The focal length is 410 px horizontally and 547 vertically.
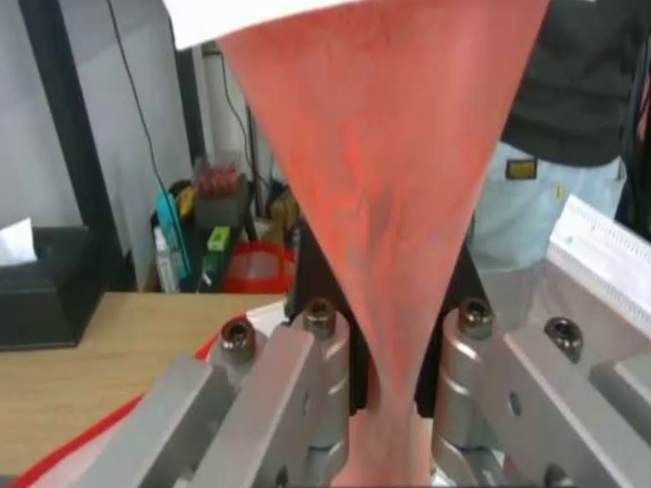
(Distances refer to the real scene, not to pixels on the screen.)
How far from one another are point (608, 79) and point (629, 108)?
117mm

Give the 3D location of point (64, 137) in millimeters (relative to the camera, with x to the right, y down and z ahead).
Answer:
(-459, -142, 713)

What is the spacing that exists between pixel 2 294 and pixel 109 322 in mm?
145

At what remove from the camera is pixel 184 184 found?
47.35 inches

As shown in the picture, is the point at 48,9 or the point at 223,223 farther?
the point at 223,223

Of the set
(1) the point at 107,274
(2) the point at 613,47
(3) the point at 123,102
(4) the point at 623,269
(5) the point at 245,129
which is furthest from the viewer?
(5) the point at 245,129

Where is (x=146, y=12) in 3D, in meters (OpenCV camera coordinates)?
(-0.447, -0.437, 0.998)

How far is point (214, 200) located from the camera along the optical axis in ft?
3.768

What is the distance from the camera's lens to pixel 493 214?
0.751 meters

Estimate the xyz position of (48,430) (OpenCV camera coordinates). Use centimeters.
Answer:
(-36.4, 18.4, 54.5)

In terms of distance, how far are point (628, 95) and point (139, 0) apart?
1052mm

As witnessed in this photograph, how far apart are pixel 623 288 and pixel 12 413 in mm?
699

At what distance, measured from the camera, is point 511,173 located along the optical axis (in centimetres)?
70.5

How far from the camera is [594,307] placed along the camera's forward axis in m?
0.226

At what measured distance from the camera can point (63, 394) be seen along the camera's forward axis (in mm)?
583

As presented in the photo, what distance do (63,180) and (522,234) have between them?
0.884 meters

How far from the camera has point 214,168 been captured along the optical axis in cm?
117.5

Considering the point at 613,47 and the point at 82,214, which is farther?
the point at 82,214

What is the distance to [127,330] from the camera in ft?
2.176

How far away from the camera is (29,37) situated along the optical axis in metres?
0.636

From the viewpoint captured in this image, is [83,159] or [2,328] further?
[83,159]

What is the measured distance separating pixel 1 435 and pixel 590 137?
931mm

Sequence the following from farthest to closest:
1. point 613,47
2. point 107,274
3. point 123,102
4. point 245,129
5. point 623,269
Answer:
point 245,129 > point 123,102 > point 107,274 > point 613,47 > point 623,269
